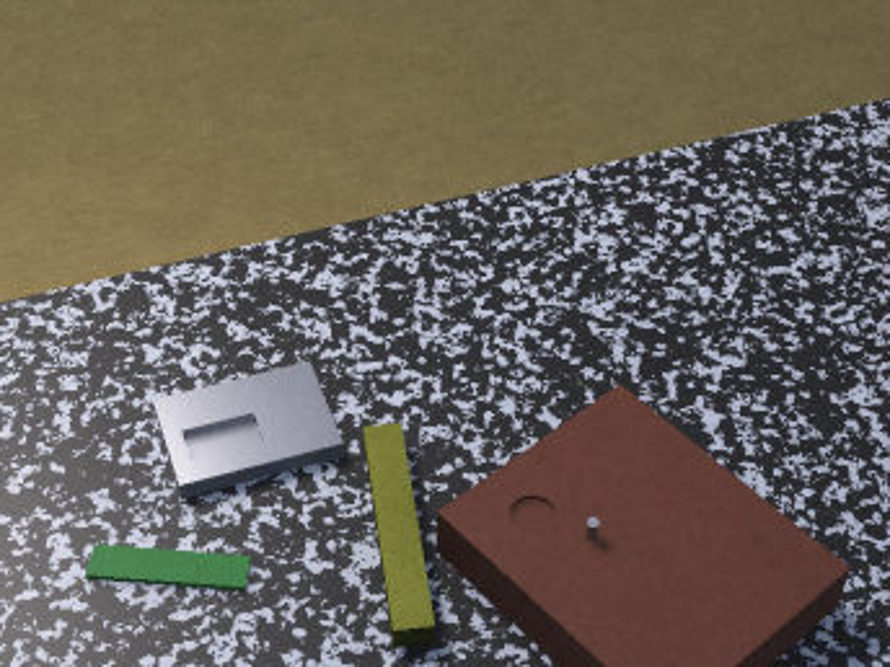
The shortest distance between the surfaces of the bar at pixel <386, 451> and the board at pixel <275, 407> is 1.4cm.
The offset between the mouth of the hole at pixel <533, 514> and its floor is 0.4cm.
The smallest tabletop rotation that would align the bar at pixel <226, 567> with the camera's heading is 86 deg.
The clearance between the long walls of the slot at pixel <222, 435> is 2.6cm.
